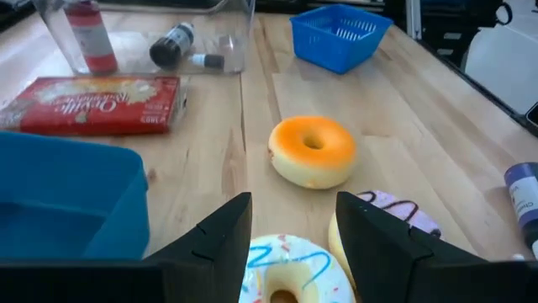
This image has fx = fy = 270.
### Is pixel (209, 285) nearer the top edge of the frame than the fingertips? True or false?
False.

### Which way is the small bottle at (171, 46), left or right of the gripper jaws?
left

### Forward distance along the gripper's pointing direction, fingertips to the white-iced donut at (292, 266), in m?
0.034

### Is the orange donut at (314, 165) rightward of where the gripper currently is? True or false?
True.

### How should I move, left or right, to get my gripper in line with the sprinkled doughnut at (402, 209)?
right

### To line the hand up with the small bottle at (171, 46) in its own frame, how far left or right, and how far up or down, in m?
left by 0.139, up by 0.066

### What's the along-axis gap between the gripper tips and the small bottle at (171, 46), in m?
0.273

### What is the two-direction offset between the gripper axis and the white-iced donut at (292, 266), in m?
right by 0.002, down by 0.064

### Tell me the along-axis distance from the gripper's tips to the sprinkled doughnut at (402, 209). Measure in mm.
78

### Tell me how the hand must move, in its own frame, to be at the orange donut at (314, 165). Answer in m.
right by 0.025, down by 0.031, forward by 0.113

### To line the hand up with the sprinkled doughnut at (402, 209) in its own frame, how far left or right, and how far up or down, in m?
right by 0.086, down by 0.051

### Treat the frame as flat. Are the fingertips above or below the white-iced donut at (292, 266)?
Above.

